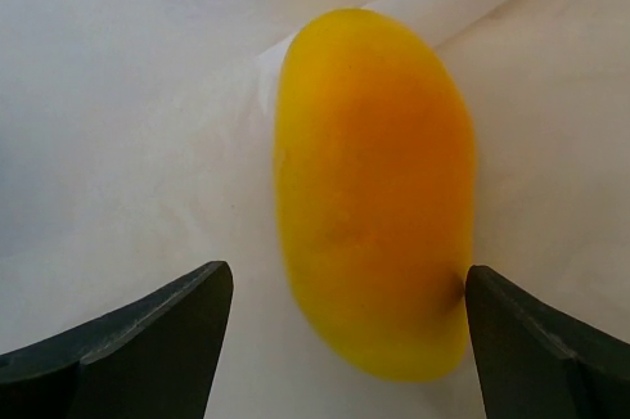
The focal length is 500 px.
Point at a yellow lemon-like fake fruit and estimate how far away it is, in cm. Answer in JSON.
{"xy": [372, 222], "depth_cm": 15.4}
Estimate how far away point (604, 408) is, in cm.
6.4
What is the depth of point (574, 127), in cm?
18.5
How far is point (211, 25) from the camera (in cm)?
22.4
